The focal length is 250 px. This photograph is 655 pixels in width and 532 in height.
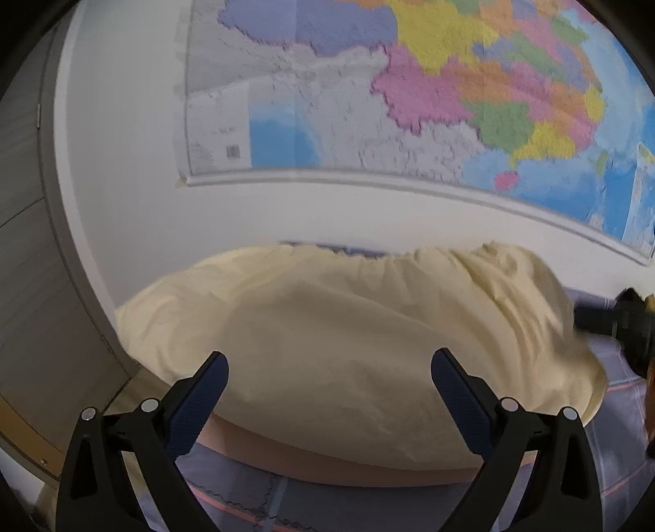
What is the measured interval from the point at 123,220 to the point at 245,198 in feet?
1.346

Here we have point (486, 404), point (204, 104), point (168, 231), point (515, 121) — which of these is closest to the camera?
point (486, 404)

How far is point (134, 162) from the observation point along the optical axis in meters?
0.376

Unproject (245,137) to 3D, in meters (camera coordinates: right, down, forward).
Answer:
(-0.125, -0.202, 0.316)

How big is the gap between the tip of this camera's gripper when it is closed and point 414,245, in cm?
25.3

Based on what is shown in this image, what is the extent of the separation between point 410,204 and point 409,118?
0.114 m

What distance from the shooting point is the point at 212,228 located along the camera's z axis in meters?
0.417

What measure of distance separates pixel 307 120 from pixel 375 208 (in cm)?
15.1

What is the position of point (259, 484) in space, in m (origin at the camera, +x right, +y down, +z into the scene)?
(-0.050, 0.149, 0.128)

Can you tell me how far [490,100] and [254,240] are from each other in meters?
0.410

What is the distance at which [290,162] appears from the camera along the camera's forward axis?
0.323 metres

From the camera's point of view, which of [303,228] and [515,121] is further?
[303,228]

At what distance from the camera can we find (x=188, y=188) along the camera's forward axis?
0.384 meters

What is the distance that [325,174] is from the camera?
322mm

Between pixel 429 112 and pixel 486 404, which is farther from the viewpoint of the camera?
pixel 429 112

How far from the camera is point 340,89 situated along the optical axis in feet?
0.828

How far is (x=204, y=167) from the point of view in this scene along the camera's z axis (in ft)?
1.167

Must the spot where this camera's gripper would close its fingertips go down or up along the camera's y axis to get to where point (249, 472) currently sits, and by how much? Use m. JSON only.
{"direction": "down", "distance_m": 0.108}

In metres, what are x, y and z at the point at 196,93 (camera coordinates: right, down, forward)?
(-0.216, -0.293, 0.284)

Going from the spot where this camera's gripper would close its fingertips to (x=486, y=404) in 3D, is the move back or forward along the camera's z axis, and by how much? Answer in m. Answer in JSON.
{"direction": "back", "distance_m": 0.064}

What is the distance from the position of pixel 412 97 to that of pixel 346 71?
0.288ft

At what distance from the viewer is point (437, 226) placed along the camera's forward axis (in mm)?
317

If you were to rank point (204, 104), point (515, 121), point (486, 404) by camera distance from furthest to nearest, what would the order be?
point (204, 104), point (515, 121), point (486, 404)

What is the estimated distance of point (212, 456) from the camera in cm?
14.1

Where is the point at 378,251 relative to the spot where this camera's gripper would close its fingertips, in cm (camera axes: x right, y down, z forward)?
(6.9, -7.0, 23.0)

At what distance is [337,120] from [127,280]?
74.8 cm

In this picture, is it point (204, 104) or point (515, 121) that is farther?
point (204, 104)
